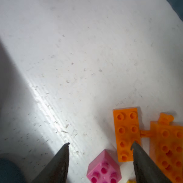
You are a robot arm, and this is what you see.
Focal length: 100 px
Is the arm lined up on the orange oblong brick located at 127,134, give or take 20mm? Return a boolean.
false
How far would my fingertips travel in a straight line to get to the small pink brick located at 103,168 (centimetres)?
~5.0cm
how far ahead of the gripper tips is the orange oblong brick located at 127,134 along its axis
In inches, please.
~1.3in
